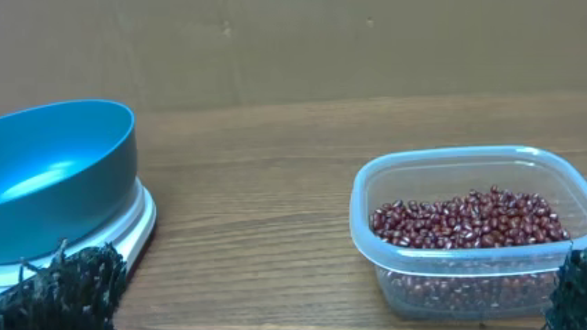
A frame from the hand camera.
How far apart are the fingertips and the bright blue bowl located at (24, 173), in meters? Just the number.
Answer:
0.430
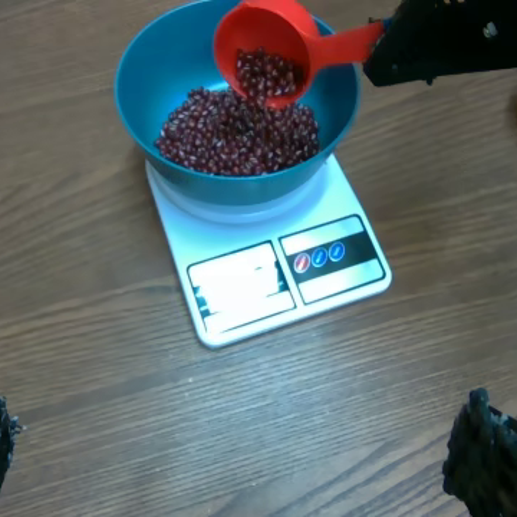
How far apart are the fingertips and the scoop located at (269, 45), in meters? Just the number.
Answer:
0.242
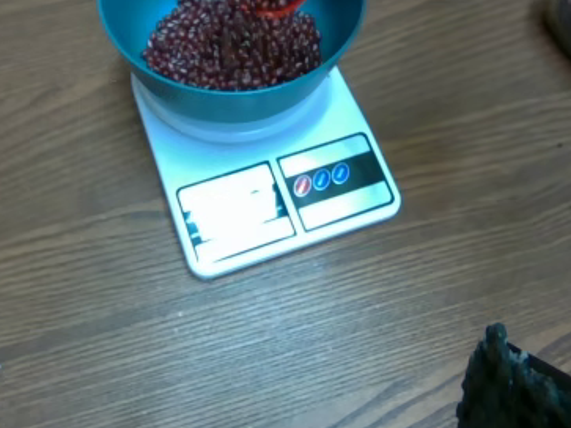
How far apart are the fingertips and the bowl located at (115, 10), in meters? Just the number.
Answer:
0.289
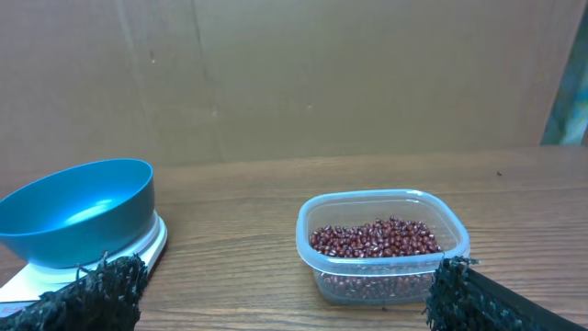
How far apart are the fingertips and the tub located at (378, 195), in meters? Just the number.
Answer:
0.274
